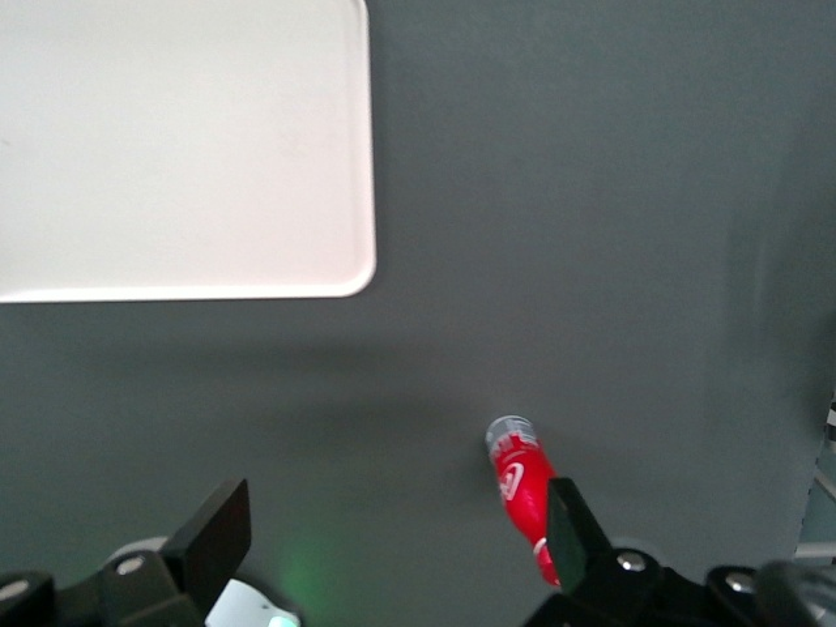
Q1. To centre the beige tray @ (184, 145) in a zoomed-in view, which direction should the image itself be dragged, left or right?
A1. right

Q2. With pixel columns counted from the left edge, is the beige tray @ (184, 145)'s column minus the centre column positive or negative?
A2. negative

